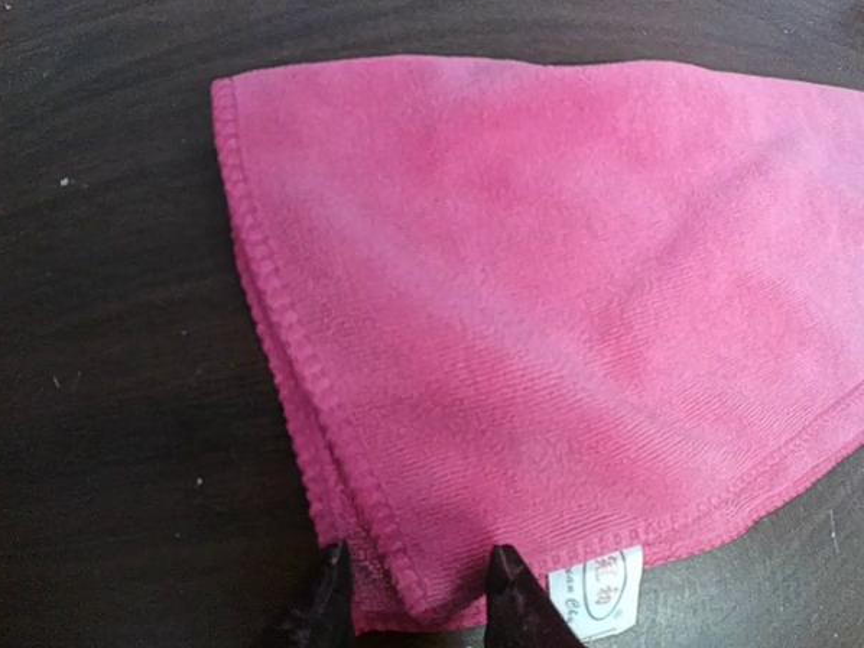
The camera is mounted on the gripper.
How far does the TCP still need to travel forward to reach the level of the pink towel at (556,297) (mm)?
43 millimeters in the pointing direction.

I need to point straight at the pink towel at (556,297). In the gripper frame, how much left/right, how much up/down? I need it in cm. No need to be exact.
It's 3 centimeters to the right and 4 centimeters up in the gripper's frame.

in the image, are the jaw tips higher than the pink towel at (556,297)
No.

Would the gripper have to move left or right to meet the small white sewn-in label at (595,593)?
That's right.

